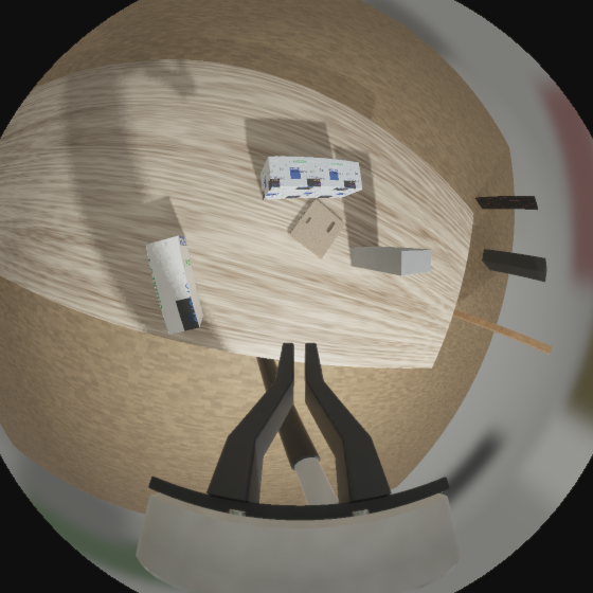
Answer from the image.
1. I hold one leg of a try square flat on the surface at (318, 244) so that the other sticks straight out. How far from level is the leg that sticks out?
around 90 degrees
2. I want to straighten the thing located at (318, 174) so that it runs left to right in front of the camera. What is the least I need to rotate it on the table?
around 6 degrees
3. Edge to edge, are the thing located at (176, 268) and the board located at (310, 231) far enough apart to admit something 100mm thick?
yes
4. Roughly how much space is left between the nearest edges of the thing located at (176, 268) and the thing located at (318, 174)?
around 136mm
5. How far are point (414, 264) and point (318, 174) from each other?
around 184mm
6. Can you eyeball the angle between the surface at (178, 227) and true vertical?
around 90 degrees
